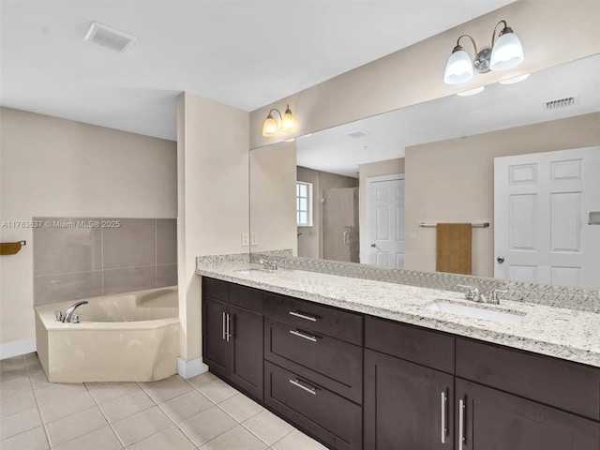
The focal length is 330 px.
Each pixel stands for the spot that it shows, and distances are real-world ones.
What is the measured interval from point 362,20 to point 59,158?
313cm

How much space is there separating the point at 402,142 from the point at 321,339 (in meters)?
1.30

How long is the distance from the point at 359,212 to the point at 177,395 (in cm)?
189

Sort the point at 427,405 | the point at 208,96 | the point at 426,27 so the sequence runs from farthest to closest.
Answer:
the point at 208,96, the point at 426,27, the point at 427,405

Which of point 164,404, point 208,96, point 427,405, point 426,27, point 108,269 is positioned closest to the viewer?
point 427,405

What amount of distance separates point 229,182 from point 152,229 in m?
1.56

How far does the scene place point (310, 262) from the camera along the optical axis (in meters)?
2.73

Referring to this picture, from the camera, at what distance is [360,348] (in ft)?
5.32

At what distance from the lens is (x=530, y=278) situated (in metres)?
1.65

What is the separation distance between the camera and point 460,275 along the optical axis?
1.88m

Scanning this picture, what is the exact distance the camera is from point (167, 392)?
8.08 ft

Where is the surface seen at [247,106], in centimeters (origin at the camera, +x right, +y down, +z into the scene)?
(-47, -107, 297)

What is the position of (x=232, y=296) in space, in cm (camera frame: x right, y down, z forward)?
(-49, 53, 243)

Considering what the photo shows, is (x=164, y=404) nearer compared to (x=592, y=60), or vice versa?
(x=592, y=60)

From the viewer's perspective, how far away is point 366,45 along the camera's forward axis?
196 centimetres

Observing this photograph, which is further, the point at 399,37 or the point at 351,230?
the point at 351,230

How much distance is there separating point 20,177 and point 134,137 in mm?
1166

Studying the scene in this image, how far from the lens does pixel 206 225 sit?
2.80 metres

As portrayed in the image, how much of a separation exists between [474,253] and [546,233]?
336mm

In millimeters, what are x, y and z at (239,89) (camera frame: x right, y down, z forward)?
(-479, -1073, 2613)

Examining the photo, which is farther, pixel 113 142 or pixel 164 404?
pixel 113 142

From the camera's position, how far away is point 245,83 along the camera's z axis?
8.23ft

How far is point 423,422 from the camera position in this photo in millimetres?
1394
